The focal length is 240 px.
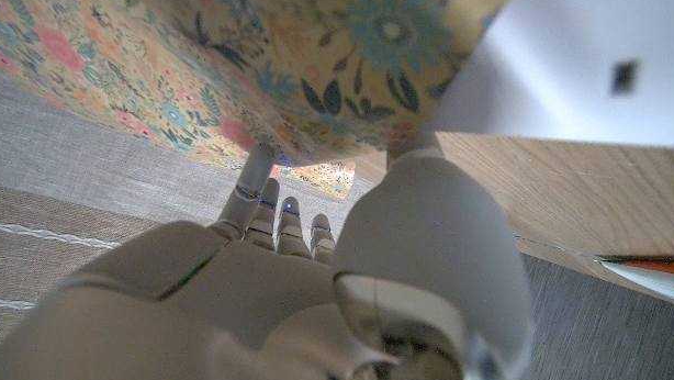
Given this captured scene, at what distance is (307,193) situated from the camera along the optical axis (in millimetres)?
555

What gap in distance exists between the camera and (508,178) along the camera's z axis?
0.729 feet

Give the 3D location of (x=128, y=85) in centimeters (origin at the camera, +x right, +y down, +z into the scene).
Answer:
(-12.4, -5.7, 15.0)

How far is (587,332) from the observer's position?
137.5 cm

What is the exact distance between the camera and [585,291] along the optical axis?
57.38 inches

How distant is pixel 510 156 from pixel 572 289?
1.986 meters

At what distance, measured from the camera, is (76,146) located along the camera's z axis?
0.402 m

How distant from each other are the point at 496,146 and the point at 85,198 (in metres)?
0.582

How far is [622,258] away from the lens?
293 millimetres

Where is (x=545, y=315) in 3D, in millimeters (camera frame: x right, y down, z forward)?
(1346, 752, 1528)

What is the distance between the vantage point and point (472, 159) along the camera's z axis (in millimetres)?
217

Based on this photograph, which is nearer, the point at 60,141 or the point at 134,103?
the point at 134,103

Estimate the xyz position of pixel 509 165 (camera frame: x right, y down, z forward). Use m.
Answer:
(0.140, -0.018, 0.195)

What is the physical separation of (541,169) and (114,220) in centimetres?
59.2

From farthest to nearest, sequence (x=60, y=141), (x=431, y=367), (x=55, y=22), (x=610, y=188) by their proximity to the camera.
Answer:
(x=60, y=141)
(x=610, y=188)
(x=55, y=22)
(x=431, y=367)

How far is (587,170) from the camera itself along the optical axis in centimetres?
15.5

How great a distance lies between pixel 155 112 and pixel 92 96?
2.25 inches

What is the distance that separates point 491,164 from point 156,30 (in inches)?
9.28

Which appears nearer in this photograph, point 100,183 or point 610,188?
point 610,188

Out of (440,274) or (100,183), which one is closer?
(440,274)

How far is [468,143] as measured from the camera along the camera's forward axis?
0.634 ft

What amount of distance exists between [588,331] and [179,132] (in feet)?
7.026

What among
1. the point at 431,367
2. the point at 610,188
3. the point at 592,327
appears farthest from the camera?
the point at 592,327
